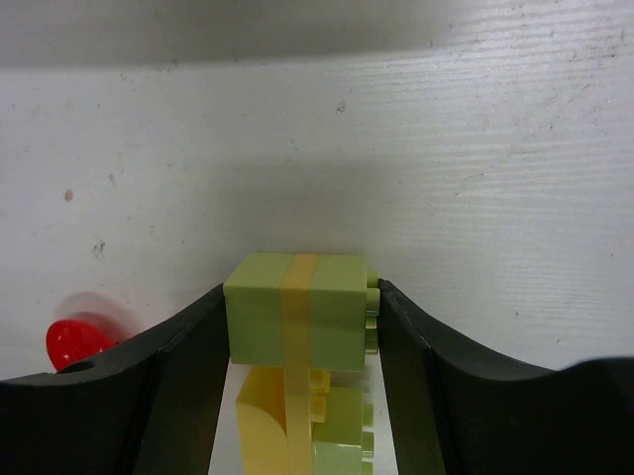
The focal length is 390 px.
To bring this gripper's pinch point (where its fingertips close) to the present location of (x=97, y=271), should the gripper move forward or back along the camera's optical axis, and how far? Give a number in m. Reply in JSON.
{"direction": "forward", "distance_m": 0.036}

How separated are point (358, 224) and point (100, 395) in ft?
0.38

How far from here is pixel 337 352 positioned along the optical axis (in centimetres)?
13.4

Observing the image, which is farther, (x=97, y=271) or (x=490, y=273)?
(x=97, y=271)

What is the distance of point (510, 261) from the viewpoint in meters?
0.15

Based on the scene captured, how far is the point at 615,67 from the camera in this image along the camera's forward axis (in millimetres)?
132

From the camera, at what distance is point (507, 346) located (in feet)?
0.54

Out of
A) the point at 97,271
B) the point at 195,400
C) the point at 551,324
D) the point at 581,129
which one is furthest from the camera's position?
the point at 97,271

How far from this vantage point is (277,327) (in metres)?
0.13

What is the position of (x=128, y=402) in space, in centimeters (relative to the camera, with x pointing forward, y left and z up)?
(6.5, 3.2, -2.7)

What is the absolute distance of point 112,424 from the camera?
0.06 meters

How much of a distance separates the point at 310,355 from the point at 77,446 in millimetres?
86

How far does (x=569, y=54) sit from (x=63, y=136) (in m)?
0.20

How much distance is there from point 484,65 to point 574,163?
0.05 metres

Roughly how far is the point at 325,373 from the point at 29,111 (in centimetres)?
16.8

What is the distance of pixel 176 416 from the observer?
0.09m

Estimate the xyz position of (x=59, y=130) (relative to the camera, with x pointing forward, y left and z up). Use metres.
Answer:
(0.168, 0.112, 0.048)

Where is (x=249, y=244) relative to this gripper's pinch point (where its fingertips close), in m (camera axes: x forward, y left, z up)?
(0.020, 0.025, 0.017)

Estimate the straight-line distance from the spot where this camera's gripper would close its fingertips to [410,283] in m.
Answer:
0.05

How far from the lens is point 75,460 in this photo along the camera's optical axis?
5.7 cm

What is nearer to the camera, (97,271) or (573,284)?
(573,284)

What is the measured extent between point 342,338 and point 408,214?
2.24 inches

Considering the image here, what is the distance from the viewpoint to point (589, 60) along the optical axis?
0.13m

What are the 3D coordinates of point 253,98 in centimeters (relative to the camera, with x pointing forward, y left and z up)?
(15.2, 2.6, 5.5)

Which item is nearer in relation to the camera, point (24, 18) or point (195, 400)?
point (195, 400)

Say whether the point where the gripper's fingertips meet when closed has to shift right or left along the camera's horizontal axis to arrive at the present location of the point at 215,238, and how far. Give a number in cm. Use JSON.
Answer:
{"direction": "left", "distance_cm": 4.0}

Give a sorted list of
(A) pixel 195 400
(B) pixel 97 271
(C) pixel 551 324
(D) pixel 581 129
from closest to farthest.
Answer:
(A) pixel 195 400 < (D) pixel 581 129 < (C) pixel 551 324 < (B) pixel 97 271
